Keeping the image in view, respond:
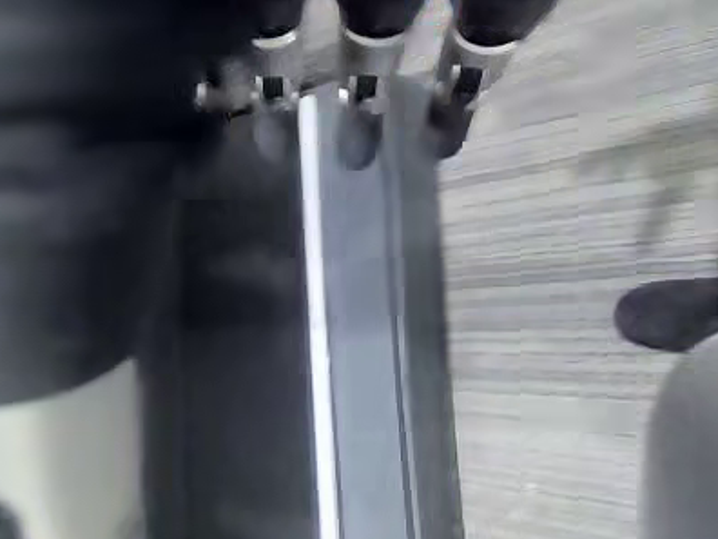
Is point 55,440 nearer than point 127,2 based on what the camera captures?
No

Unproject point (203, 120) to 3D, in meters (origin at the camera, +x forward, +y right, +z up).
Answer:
(0.066, -0.019, 0.019)

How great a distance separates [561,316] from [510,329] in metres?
0.052

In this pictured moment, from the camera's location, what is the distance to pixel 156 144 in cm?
6.2

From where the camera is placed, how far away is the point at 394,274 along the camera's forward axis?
57.0cm

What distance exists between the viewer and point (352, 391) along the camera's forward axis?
1.919ft

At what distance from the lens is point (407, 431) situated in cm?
56.2

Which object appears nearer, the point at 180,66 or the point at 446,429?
the point at 180,66

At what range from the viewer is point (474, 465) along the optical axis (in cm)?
64.9

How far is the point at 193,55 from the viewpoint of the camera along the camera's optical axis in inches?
2.31

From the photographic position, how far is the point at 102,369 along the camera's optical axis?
0.075 meters

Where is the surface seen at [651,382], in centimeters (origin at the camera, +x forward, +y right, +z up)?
(57.7, 27.4, -10.6)

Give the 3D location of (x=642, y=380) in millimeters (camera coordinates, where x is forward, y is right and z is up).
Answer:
(579, 268, -105)

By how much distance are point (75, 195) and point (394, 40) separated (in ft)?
0.300

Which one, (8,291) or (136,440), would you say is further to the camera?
(136,440)

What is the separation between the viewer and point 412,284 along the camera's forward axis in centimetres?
59.1

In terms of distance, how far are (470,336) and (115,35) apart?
0.628 m

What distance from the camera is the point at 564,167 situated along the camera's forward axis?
611 mm

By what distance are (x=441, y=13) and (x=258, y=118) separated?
1.984ft

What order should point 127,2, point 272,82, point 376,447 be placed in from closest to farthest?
point 127,2 → point 272,82 → point 376,447

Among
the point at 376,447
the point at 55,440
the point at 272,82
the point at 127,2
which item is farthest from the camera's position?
the point at 376,447

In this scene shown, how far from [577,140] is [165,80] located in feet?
2.009
